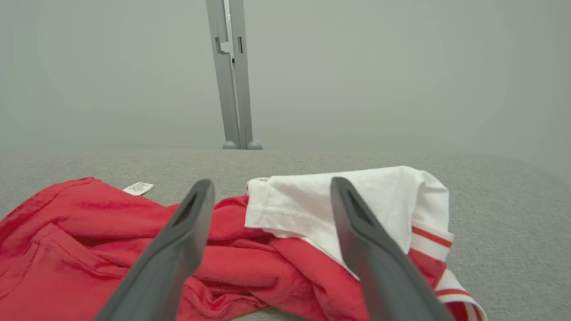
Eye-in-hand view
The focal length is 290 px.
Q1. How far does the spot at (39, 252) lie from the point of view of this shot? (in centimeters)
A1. It's 24.2 cm away.

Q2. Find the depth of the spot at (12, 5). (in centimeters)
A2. Roughly 64.4 cm from the viewpoint.

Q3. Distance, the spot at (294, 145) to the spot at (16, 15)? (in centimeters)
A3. approx 77.9 cm

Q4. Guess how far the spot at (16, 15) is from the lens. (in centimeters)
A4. The camera is 65.7 cm from the spot at (16, 15).

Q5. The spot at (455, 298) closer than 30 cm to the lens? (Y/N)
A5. Y

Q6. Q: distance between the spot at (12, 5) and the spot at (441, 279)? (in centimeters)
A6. I get 100.6 cm.

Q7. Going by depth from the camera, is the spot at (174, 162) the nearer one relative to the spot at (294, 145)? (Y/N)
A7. Y

